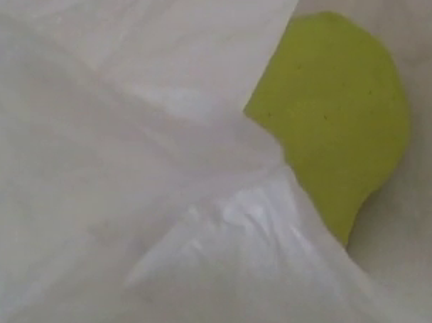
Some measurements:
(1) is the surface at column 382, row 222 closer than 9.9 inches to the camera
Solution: Yep.
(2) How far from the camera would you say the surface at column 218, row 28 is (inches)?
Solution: 8.9
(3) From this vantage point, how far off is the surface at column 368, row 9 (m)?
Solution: 0.192
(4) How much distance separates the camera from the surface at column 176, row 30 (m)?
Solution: 0.235
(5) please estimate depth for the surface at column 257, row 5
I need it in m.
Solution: 0.225
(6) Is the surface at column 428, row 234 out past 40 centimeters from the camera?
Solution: Nope.
